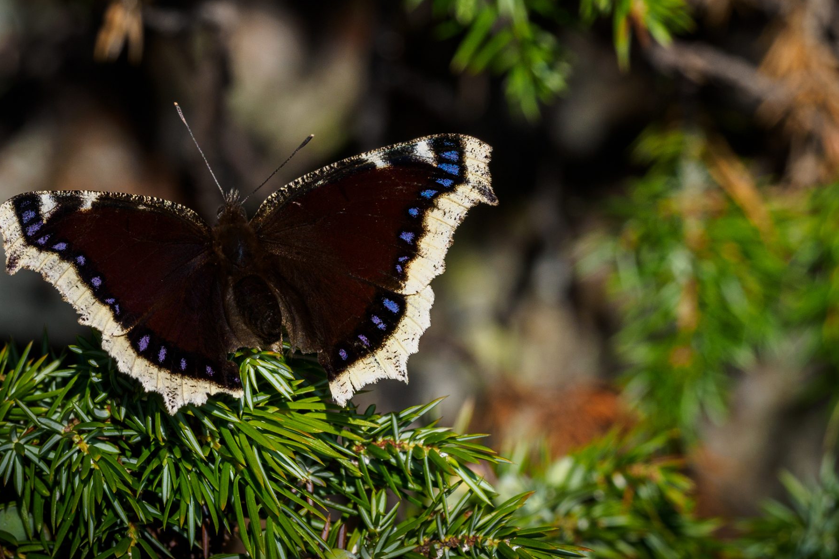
At what distance from the camera does the evergreen sprig at <179, 485> appear?
a: 22.1 cm
b: 91.8 cm
c: 45.0 cm
d: 10.8 cm
Answer:
d: 10.8 cm
Now find how far the evergreen sprig at <179, 485> is from the mourning cloak butterfly at <259, 269>.
a: 0.9 cm
b: 3.2 cm
c: 1.7 cm
Answer:
b: 3.2 cm
Give me the depth of pixel <363, 183>.
a: 12.3 cm
b: 91.0 cm
c: 23.9 cm
d: 46.7 cm
Answer:
a: 12.3 cm
depth of the mourning cloak butterfly at <259, 269>
a: 17.5 cm
b: 12.4 cm
Answer:
b: 12.4 cm
What's the distance from my viewpoint to pixel <349, 479>?
a: 11.6 cm
b: 6.1 cm
Answer:
a: 11.6 cm
Checking: how far is pixel <289, 232> from my camera right now?
a: 12.6 cm
b: 4.6 cm
c: 2.8 cm
d: 7.6 cm
Answer:
a: 12.6 cm
Range to pixel <101, 430>?
a: 21.4 cm
b: 42.2 cm
c: 10.9 cm
Answer:
c: 10.9 cm
